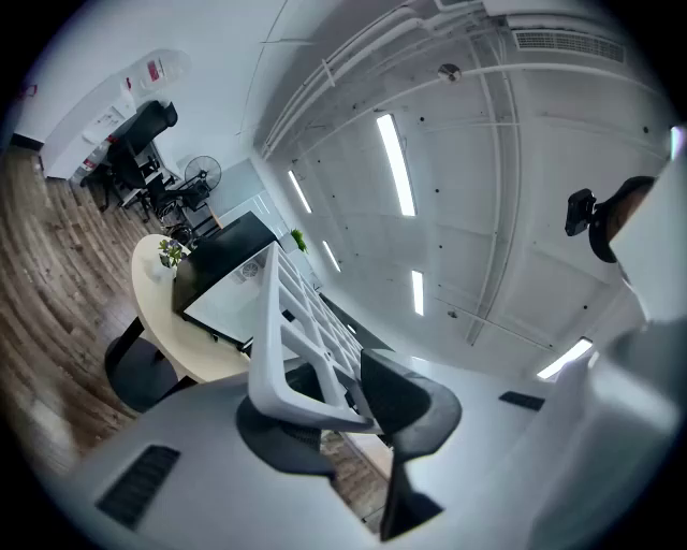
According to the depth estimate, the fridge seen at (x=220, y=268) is 0.50 m from the camera.
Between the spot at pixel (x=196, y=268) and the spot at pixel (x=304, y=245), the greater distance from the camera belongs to the spot at pixel (x=304, y=245).
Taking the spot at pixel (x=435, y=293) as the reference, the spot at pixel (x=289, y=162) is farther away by 0.67 m.
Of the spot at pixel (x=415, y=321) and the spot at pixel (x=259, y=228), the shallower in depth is the spot at pixel (x=259, y=228).
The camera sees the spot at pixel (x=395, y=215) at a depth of 3.16 m.
